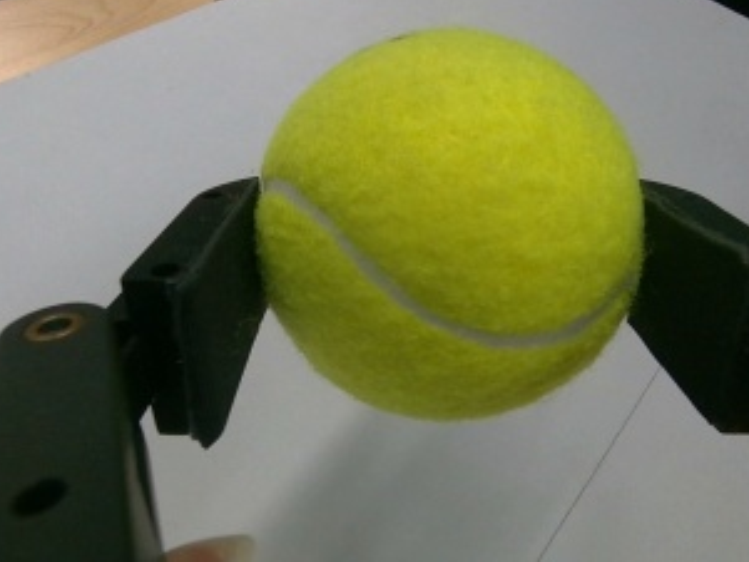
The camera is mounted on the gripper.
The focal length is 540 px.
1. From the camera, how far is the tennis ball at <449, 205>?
3.1 in
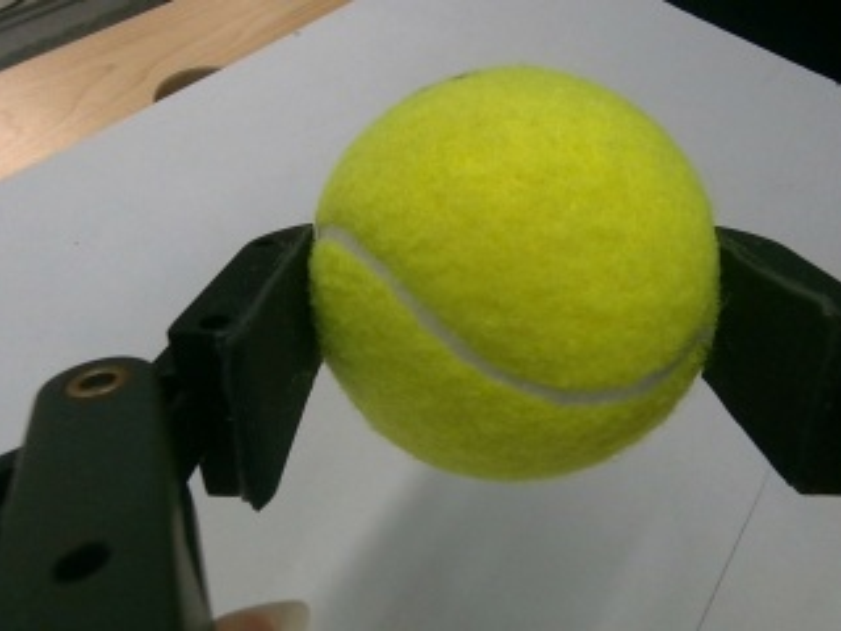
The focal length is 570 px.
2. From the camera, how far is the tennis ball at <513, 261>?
3.1 in
